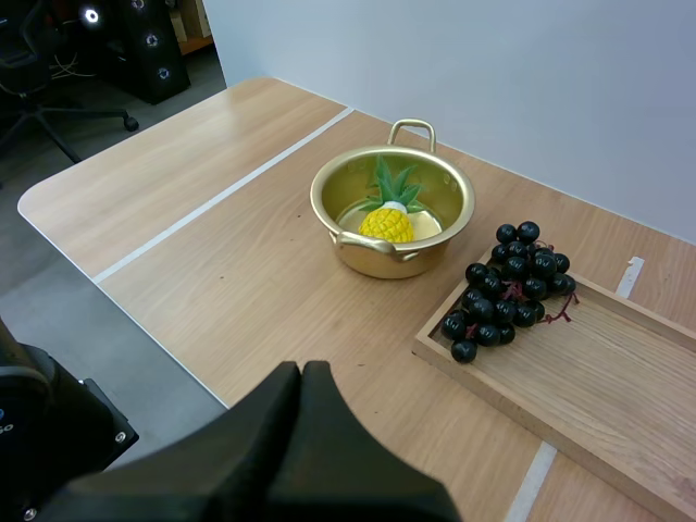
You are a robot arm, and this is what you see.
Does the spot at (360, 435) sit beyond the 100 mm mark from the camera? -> no
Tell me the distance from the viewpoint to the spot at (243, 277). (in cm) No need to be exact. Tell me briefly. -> Seen from the camera, the spot at (243, 277) lies at a depth of 45 cm.
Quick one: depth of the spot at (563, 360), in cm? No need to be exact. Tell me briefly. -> From the viewpoint of this photo, the spot at (563, 360) is 37 cm away.
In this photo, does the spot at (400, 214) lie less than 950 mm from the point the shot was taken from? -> yes
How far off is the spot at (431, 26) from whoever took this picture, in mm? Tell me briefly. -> Looking through the camera, the spot at (431, 26) is about 507 mm away.
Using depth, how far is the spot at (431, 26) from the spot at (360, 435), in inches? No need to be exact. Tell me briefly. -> Between the spot at (431, 26) and the spot at (360, 435), the distance is 21 in.
